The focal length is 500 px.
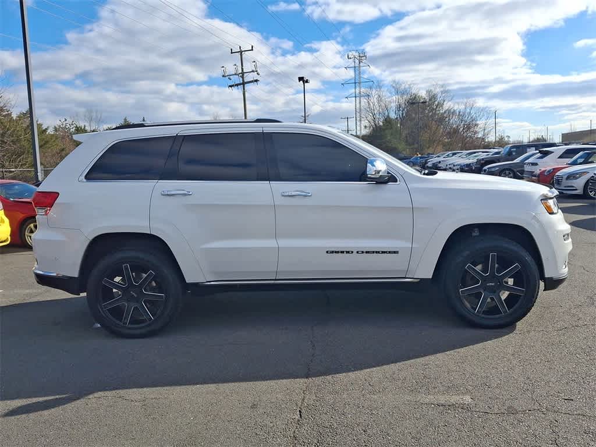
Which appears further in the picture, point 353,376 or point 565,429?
point 353,376

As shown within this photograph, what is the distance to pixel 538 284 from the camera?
15.5 ft

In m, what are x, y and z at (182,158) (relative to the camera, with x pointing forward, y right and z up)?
(4.82, -1.12, 0.63)

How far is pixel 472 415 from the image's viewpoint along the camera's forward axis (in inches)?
128

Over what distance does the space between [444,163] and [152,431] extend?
37567mm

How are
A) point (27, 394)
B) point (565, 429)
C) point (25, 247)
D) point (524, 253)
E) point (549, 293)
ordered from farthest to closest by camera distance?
point (25, 247), point (549, 293), point (524, 253), point (27, 394), point (565, 429)

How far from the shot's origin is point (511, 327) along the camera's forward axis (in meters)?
4.82

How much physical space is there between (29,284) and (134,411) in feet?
15.2

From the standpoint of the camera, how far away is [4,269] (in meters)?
8.32

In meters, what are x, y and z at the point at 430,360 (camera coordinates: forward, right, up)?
(4.13, 1.10, -1.14)

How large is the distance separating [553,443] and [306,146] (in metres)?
3.14

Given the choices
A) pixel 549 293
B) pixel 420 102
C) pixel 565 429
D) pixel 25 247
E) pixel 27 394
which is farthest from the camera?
pixel 420 102

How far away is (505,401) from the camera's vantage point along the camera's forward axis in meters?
3.42

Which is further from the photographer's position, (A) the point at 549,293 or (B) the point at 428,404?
(A) the point at 549,293

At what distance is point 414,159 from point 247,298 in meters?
45.8

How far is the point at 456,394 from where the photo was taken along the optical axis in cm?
354

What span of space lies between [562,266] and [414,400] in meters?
2.31

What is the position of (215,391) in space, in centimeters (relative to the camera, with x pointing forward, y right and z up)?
(371, -61, -126)

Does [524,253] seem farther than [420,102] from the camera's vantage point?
No

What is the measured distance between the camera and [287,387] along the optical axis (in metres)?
3.73

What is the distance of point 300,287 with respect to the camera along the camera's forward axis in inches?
190

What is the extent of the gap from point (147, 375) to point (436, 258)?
9.13 ft

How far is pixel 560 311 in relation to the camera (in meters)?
5.21
